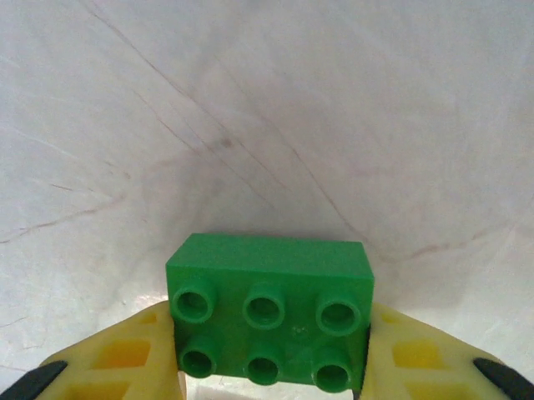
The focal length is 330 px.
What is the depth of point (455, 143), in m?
0.088
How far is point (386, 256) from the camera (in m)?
0.097
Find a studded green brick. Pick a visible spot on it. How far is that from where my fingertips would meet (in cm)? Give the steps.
Where the fingertips would meet: at (268, 324), depth ≈ 9.3 cm
Studded green brick: at (269, 310), depth ≈ 7.6 cm
Ahead = object depth - fingertip depth = 7.6 - 9.3 = -1.7 cm
Right of the fingertips ≈ 0.0 cm
Down from the fingertips ≈ -1.0 cm
Straight-line distance = √(ahead² + right² + down²) = √((-1.7)² + 0.0² + (-1.0)²) = 2.0 cm
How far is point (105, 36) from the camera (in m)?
0.086
